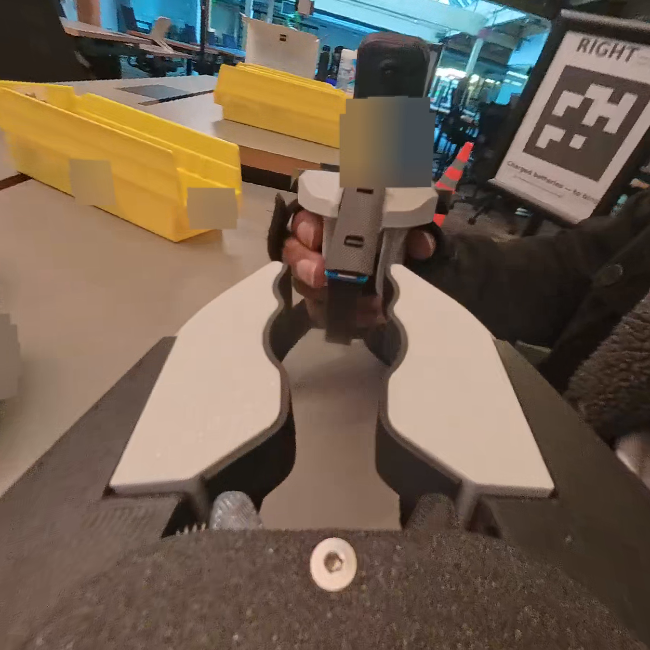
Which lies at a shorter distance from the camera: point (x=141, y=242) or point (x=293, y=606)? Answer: I'd say point (x=293, y=606).
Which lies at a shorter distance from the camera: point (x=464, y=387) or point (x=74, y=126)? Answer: I'd say point (x=464, y=387).
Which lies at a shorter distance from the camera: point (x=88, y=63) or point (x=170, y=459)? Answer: I'd say point (x=170, y=459).
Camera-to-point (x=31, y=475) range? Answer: 2.6 inches.
